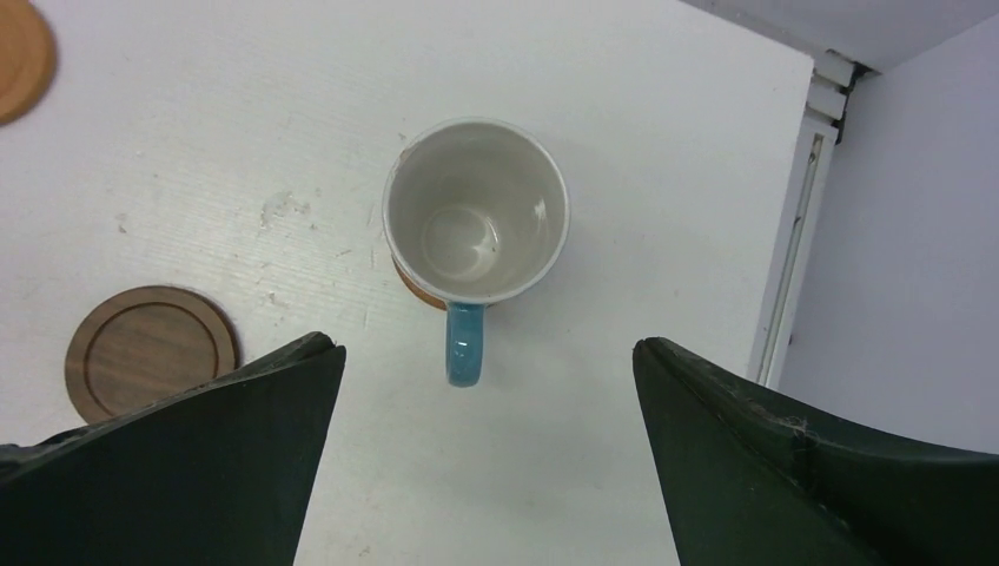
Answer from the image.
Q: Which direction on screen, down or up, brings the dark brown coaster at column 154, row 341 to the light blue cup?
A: up
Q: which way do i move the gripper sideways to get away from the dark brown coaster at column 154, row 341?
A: right
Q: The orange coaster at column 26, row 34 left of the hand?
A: yes
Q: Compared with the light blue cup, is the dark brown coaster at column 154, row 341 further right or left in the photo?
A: left
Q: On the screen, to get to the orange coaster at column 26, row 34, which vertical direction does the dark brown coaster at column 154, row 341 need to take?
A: up
